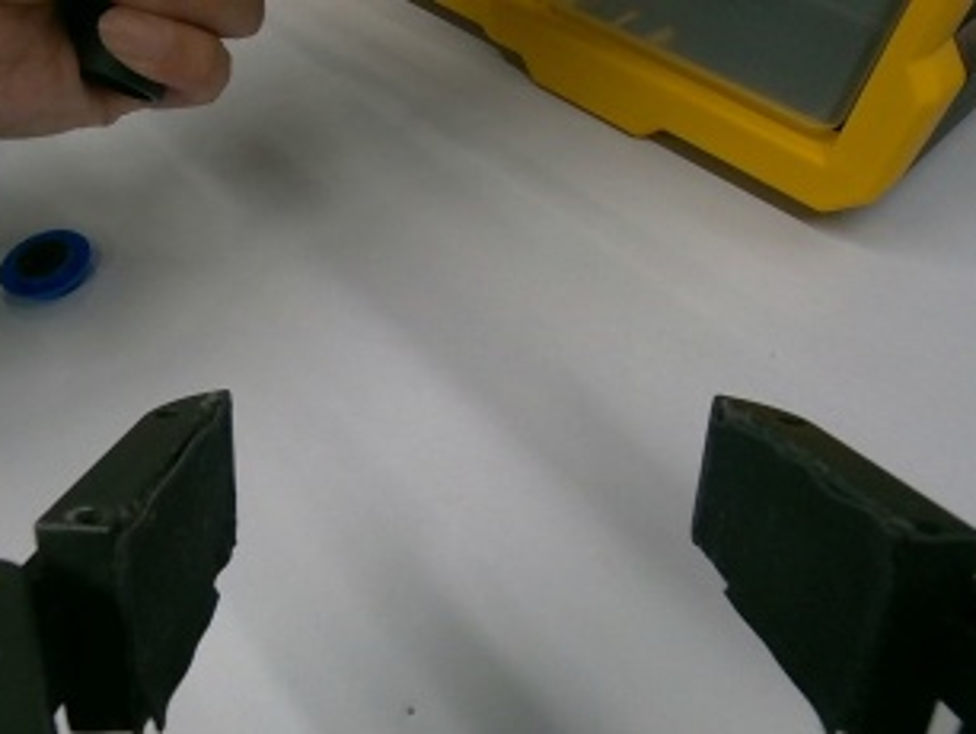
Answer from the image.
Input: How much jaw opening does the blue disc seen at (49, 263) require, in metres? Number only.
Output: 0.028
